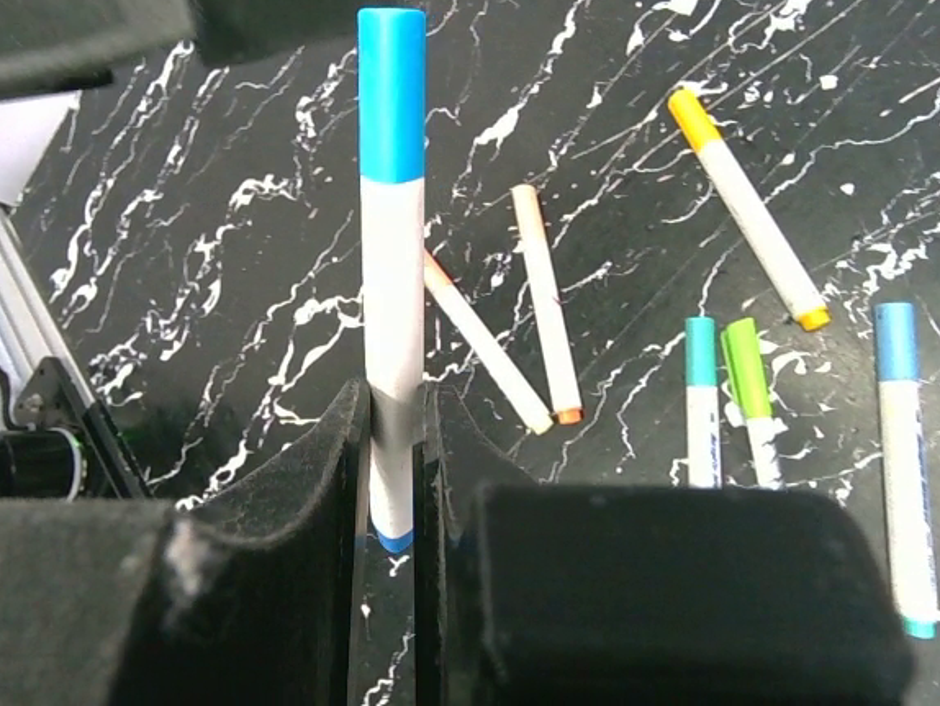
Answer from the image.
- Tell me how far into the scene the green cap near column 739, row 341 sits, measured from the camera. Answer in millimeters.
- approximately 270 millimeters
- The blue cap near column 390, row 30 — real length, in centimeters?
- approximately 2.9 centimeters
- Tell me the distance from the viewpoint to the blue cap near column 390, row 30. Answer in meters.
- approximately 0.109 meters
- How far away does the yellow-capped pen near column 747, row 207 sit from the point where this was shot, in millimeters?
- approximately 278 millimeters
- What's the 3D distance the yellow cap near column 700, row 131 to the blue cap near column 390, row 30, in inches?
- approximately 8.8 inches
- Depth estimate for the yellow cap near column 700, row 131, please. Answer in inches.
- approximately 11.4 inches
